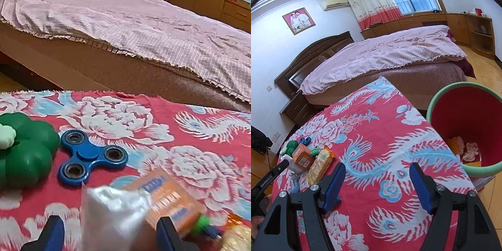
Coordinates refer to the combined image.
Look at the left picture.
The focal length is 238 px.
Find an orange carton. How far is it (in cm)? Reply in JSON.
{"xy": [167, 201], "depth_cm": 15.5}
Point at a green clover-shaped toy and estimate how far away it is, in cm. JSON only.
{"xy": [10, 153], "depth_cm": 18.9}
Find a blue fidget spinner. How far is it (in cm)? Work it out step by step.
Location: (91, 158)
Opposite edges: (69, 158), (126, 162)
Span in pixels = √((126 − 69)² + (162 − 158)²) = 57 px
Real span ≈ 5.5 cm
Distance from the camera = focal length × real span / span in pixels = 238 × 5.5 / 57 = 23.0 cm
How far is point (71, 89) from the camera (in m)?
1.056
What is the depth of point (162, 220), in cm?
11.2
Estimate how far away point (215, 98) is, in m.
0.693
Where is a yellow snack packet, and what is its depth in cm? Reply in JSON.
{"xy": [240, 249], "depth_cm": 15.9}
